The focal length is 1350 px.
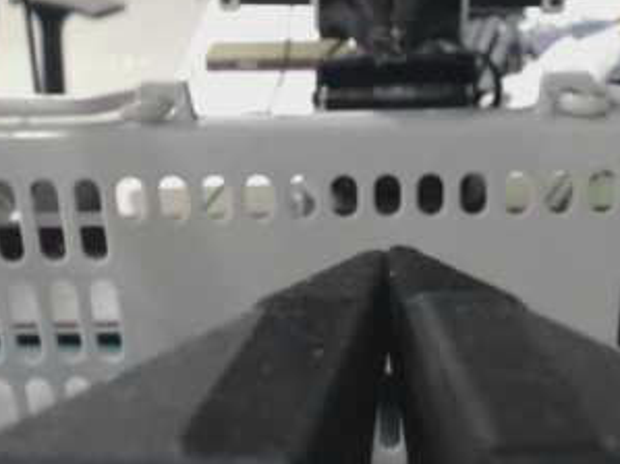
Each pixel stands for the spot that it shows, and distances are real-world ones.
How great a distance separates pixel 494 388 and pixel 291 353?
0.062 feet

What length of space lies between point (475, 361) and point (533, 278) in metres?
0.387

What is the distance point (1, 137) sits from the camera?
0.460 metres

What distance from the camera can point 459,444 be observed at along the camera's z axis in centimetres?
9.6

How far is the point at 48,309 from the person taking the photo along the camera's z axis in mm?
498

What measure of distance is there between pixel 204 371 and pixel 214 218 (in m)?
0.376

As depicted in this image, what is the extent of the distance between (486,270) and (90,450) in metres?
0.407

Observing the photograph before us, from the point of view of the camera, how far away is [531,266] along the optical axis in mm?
485

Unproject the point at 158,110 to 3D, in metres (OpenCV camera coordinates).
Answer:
(-0.051, -0.041, 0.461)

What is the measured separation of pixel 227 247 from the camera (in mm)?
482

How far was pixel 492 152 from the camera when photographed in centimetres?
46.3

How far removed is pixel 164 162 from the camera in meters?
0.464

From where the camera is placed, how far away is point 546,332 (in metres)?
0.117

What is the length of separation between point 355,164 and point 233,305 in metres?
0.073

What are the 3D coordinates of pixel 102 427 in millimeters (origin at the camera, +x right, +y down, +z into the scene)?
(-14, 13, 91)

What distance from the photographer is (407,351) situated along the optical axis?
129 mm

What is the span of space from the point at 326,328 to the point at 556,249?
37.4 centimetres

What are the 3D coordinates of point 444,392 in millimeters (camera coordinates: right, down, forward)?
(10, 12, 104)
